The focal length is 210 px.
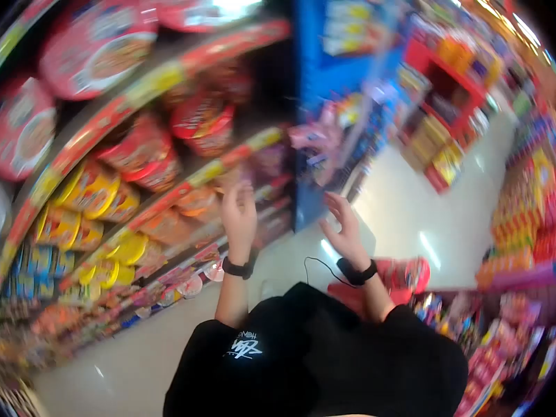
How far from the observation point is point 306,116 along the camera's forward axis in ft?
1.440

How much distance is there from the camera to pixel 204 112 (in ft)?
1.281

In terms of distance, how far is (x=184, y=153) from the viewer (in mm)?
506

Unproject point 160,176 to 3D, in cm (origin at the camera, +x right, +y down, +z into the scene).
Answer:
(-24.4, -6.8, 39.4)

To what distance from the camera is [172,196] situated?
0.469 meters

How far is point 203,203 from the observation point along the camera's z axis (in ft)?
1.971

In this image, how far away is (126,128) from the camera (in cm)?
25.1

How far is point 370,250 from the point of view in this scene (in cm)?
140.0

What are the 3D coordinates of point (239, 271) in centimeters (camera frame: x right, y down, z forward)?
(-7.2, 11.9, 38.4)

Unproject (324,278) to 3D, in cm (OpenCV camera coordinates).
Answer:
(31.8, 47.0, 137.4)

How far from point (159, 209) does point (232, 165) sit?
0.215 metres

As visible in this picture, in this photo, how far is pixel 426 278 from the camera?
66.6 centimetres

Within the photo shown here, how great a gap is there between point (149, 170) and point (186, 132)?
0.344ft

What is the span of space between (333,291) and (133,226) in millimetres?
1366

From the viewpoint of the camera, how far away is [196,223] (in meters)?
0.675

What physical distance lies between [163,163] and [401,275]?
2.993ft
